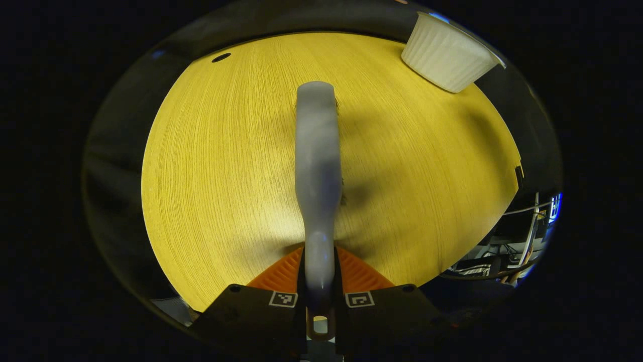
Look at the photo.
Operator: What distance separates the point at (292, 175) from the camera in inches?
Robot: Roughly 5.5 inches
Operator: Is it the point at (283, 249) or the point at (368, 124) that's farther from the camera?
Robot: The point at (368, 124)
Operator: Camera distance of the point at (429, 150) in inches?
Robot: Roughly 6.1 inches
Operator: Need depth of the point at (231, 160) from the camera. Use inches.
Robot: Roughly 5.4 inches
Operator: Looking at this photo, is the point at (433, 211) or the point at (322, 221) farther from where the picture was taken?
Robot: The point at (433, 211)
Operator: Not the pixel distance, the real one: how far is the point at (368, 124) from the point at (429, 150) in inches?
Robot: Roughly 3.3 inches
